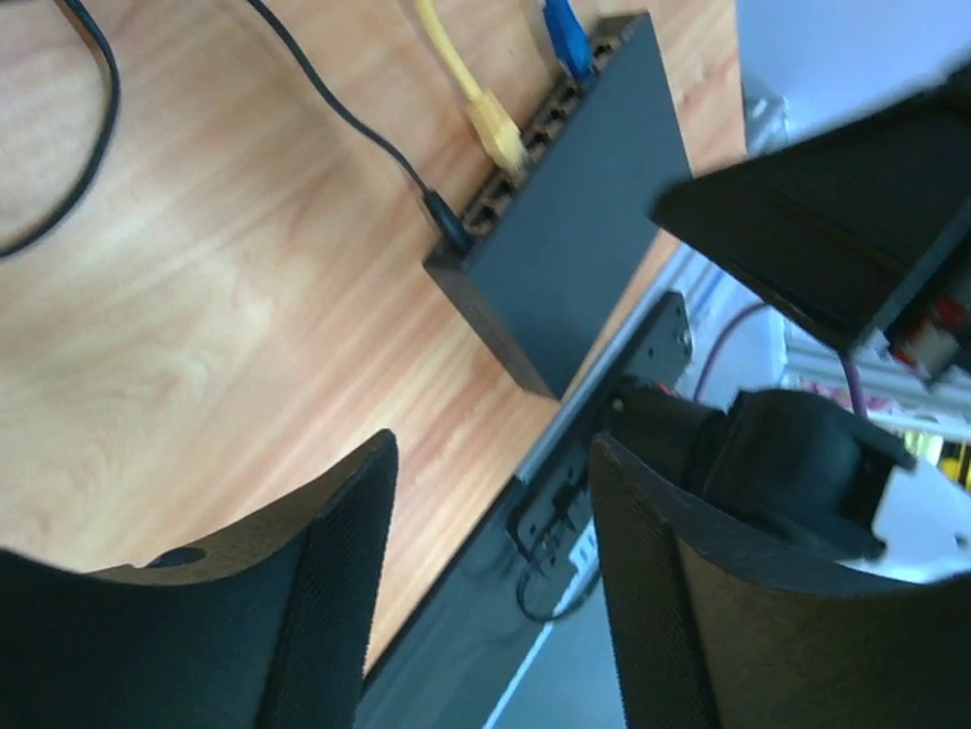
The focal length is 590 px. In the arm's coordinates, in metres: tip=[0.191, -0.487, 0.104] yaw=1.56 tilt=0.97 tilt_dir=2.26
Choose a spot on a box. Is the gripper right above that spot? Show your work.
Box: pixel (584, 213)
Spot straight below the gripper: (297, 373)
Offset right in the picture ≈ 0.133 m
Offset up in the picture ≈ 0.051 m
Picture right, in the arm's axes = (cos(yaw), sin(yaw)) = (cos(1.56), sin(1.56)) = (0.011, 1.000)
Picture up, in the arm's axes = (-sin(yaw), cos(yaw)) = (-1.000, 0.011)
Move = offset right × picture right + offset up × picture up = 0.133 × (0.011, 1.000) + 0.051 × (-1.000, 0.011) = (-0.050, 0.134) m
Goal = tip + move = (0.191, -0.487) + (-0.050, 0.134) = (0.141, -0.353) m
Distance to move = √((-0.050)² + 0.134²) = 0.143 m
Lined up (within 0.02 m)? 0.143 ≥ 0.02, so no
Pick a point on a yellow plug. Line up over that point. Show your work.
Yellow plug: pixel (493, 129)
Spot straight below the gripper: (297, 373)
Offset right in the picture ≈ 0.080 m
Offset up in the picture ≈ 0.084 m
Picture right, in the arm's axes = (cos(yaw), sin(yaw)) = (cos(1.56), sin(1.56)) = (0.011, 1.000)
Picture up, in the arm's axes = (-sin(yaw), cos(yaw)) = (-1.000, 0.011)
Move = offset right × picture right + offset up × picture up = 0.080 × (0.011, 1.000) + 0.084 × (-1.000, 0.011) = (-0.083, 0.081) m
Goal = tip + move = (0.191, -0.487) + (-0.083, 0.081) = (0.108, -0.406) m
Distance to move = √((-0.083)² + 0.081²) = 0.116 m
Already lined up (within 0.02 m)? 0.116 ≥ 0.02, so no
